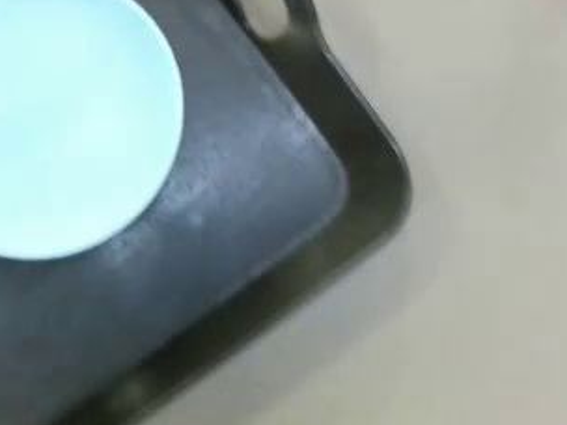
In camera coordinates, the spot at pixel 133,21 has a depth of twenty-five centimetres.
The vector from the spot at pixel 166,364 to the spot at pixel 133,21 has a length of fifteen centimetres.
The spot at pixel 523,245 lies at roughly thirty-three centimetres from the camera.
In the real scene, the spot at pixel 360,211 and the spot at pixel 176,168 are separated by nine centimetres, point to point.
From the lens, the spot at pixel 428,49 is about thirty-two centimetres away.
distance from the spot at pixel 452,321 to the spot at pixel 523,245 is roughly five centimetres
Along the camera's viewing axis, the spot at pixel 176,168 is thirty centimetres out.
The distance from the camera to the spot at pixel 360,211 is thirty-one centimetres.
